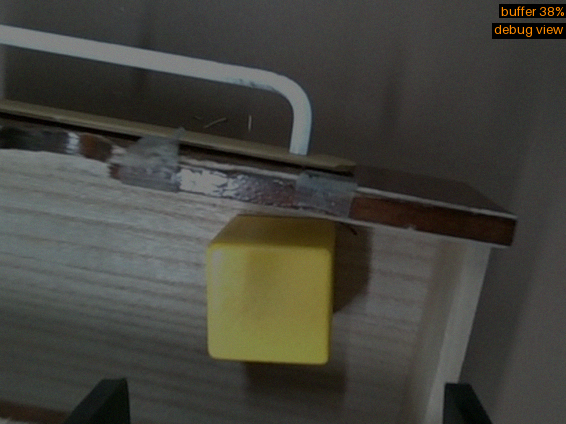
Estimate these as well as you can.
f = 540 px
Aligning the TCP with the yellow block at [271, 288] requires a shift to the left.
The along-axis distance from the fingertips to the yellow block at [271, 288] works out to 50 millimeters.
